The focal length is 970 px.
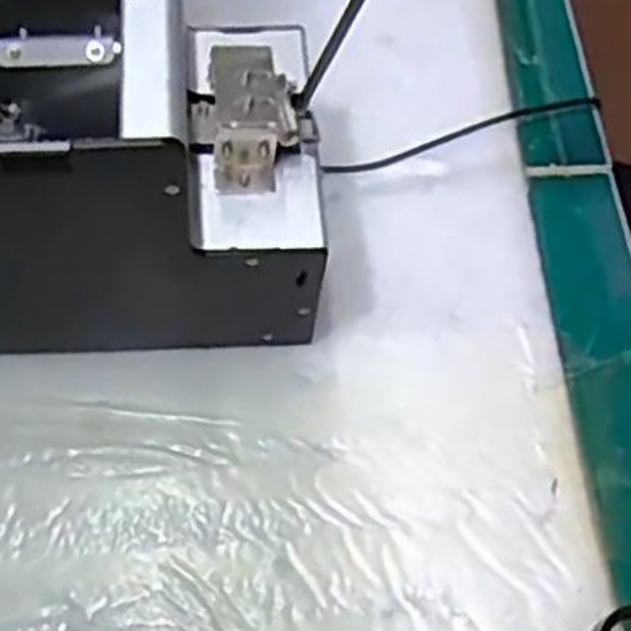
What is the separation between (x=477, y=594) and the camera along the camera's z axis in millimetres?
398

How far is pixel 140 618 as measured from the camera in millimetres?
377

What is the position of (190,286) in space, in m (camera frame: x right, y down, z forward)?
(-0.053, -0.012, 0.406)

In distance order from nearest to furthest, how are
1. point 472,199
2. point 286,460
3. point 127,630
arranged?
point 127,630
point 286,460
point 472,199

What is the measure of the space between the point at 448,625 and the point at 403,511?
51mm

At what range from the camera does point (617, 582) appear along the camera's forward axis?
40.8cm

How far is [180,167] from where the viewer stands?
13.42 inches

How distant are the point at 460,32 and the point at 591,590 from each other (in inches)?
12.57

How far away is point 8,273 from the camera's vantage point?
386mm

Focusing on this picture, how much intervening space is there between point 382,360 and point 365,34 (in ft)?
0.669

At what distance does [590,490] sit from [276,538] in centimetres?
13.8

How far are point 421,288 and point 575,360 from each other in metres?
0.079

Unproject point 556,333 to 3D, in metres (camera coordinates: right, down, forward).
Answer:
(0.112, 0.009, 0.471)

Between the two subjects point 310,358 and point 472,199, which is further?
point 472,199

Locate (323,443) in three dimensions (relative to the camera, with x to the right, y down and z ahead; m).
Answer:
(0.003, 0.057, 0.428)

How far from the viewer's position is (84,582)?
1.255ft

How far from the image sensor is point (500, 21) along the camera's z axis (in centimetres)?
57.8

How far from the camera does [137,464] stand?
0.413 metres

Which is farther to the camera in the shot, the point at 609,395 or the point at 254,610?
the point at 609,395

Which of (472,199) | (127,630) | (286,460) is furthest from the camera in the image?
(472,199)

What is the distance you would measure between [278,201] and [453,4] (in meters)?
0.232

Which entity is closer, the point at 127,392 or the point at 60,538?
the point at 60,538

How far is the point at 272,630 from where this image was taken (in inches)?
14.95
